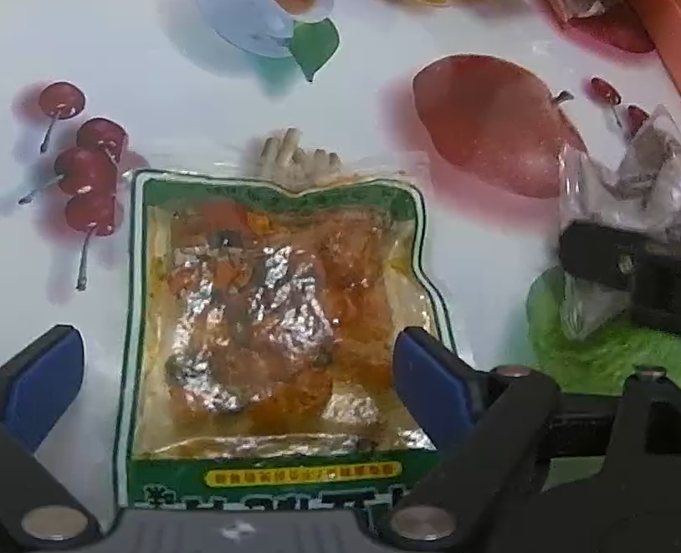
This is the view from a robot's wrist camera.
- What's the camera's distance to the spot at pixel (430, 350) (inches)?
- I'd estimate 5.1 in.
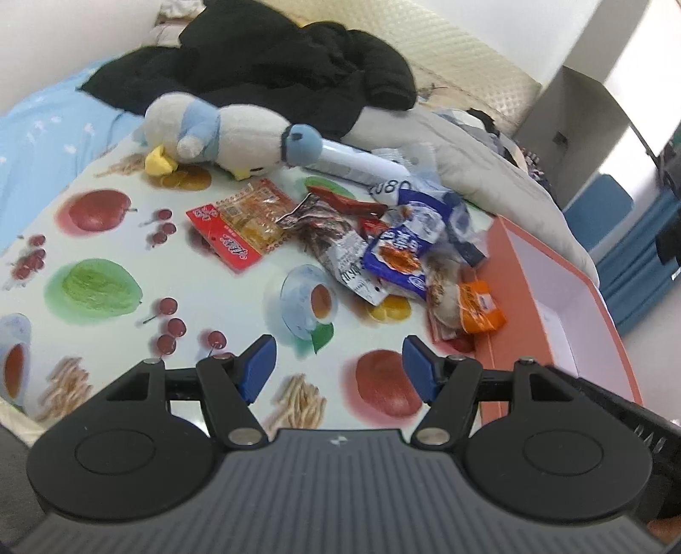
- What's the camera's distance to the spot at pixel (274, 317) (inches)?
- I'd estimate 12.8 in.
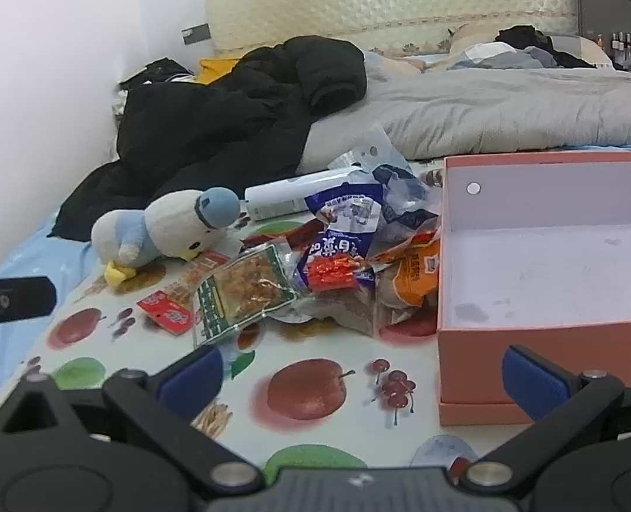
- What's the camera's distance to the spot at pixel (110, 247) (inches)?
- I'd estimate 25.5 in.
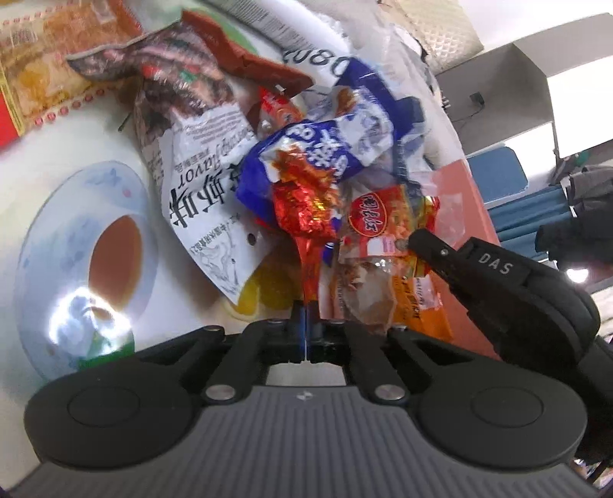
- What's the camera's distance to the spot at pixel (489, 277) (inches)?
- I'd estimate 4.5 in.
